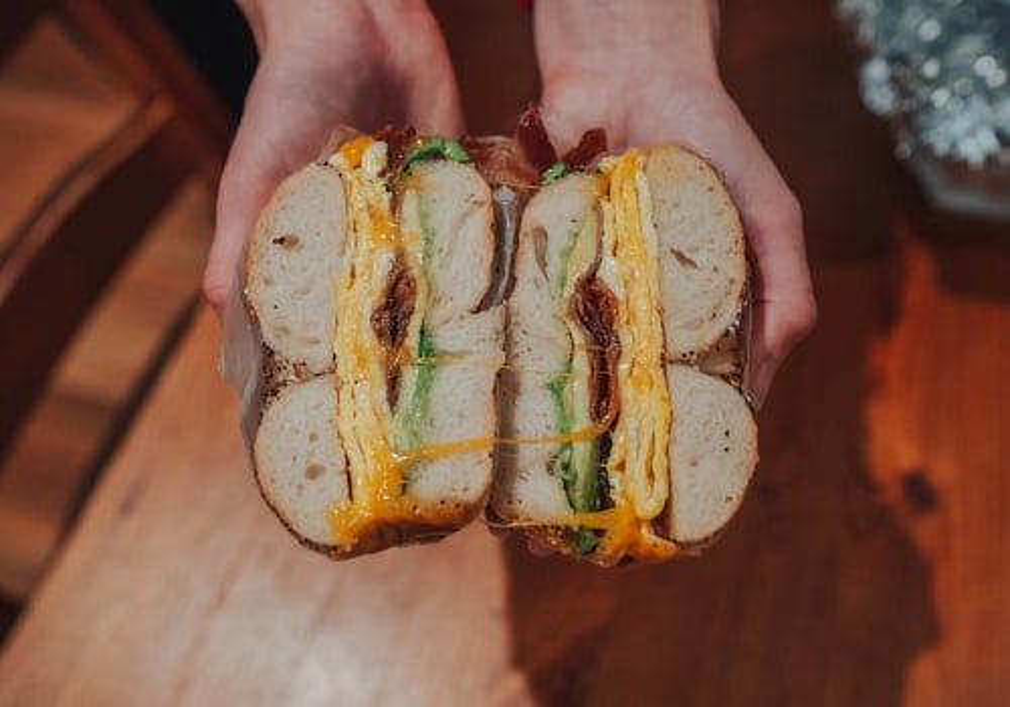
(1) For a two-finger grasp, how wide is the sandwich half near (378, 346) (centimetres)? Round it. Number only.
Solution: 6
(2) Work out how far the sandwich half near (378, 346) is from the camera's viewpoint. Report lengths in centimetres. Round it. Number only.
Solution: 41
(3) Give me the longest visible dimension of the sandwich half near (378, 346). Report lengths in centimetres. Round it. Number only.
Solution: 10
